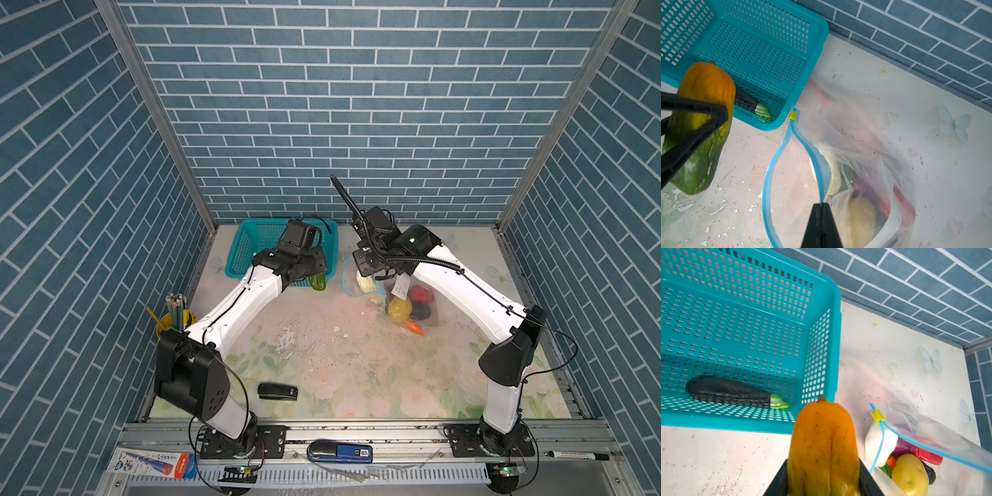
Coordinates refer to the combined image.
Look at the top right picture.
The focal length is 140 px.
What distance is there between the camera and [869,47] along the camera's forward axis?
18.65 inches

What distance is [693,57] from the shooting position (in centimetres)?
35.8

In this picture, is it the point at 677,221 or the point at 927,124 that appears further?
the point at 927,124

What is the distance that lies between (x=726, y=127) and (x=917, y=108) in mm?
469

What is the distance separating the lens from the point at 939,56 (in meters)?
0.41

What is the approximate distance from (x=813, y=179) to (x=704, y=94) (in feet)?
0.91

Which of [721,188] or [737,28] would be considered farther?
[737,28]

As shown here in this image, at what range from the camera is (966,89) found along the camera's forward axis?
473 millimetres

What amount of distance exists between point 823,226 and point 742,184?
1.043 feet

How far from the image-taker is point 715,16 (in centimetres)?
38.6

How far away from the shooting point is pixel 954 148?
1.369 ft

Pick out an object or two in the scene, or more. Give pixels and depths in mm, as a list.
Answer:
- zipper [765, 198]: 308 mm

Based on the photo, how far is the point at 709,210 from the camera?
0.946ft

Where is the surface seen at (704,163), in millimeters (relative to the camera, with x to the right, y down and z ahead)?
(-114, 34, 125)

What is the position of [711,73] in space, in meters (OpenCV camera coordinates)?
(-0.104, -0.042, 0.123)

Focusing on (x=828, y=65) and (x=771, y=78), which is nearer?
(x=771, y=78)

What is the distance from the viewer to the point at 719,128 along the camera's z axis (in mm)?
126

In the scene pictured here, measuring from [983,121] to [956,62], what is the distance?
19.9cm
